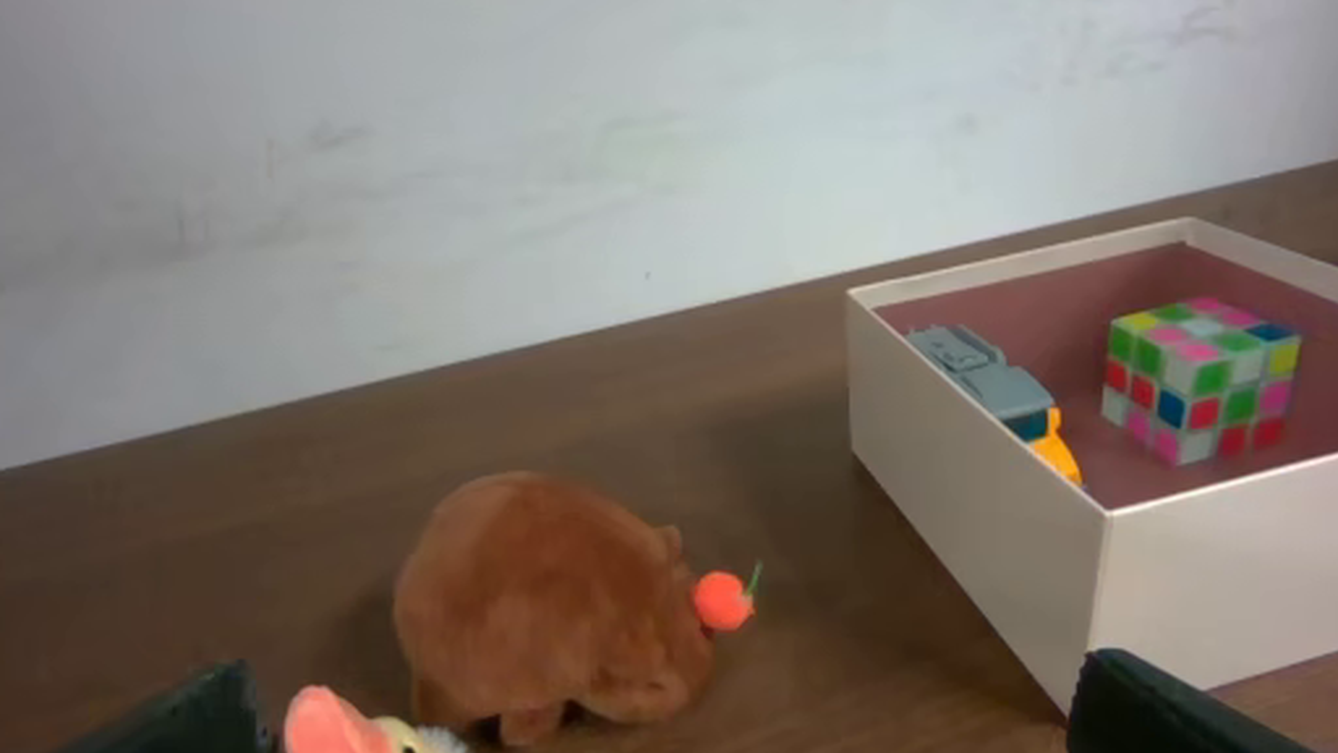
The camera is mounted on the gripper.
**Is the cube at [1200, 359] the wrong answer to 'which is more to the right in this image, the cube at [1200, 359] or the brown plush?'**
no

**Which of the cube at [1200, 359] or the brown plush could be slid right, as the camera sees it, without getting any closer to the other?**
the cube

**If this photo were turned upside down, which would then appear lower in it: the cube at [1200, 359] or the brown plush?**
the cube

